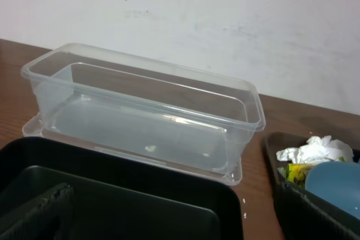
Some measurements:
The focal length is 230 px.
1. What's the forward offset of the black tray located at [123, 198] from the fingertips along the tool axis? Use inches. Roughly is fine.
The gripper's remaining advance to be level with the black tray located at [123, 198] is 5 inches.
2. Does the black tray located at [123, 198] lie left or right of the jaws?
Aligning the TCP with the black tray located at [123, 198] requires a shift to the left.
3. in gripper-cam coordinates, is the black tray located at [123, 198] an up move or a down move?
In my own camera frame, to point at the black tray located at [123, 198] I have to go down.
